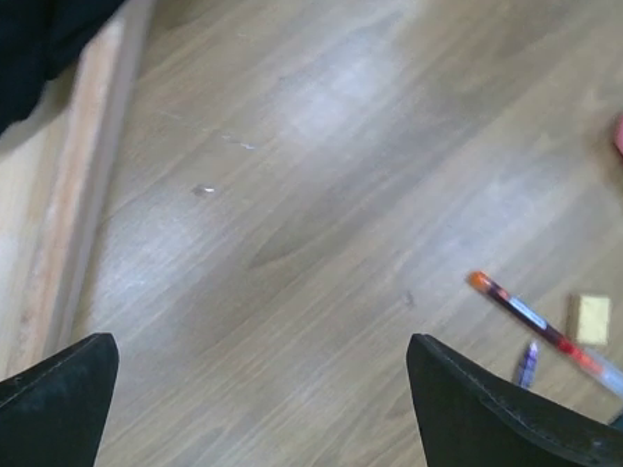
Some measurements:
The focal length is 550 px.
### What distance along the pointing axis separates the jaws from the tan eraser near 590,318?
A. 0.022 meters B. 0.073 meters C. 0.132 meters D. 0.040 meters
C. 0.132 meters

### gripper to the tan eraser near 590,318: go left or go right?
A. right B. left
A. right

